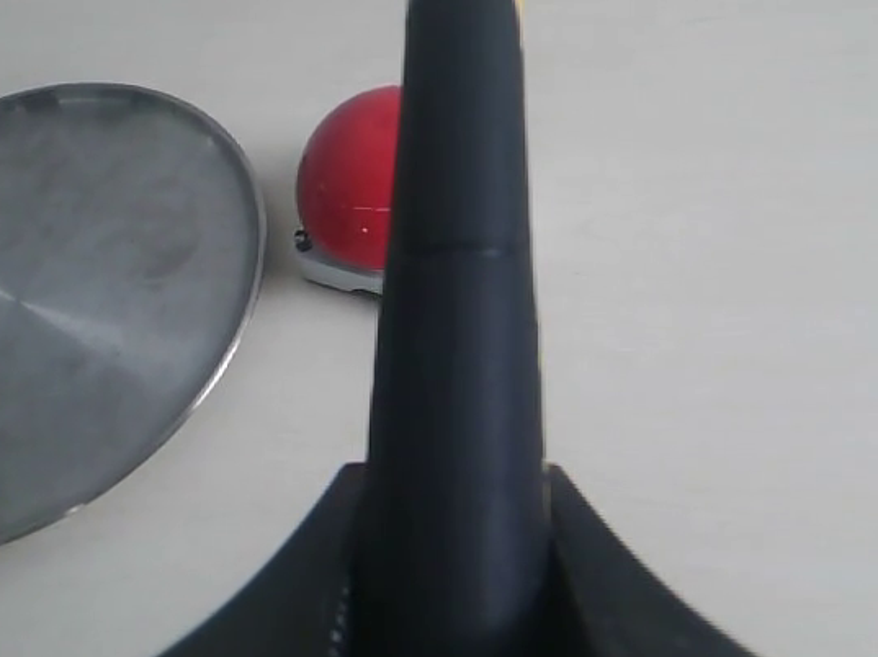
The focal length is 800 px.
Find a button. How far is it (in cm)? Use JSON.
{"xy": [344, 180], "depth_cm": 32.9}
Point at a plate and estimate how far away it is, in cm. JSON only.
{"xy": [76, 260], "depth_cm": 41.1}
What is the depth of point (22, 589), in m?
0.324
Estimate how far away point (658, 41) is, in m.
0.428
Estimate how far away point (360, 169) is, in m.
0.326
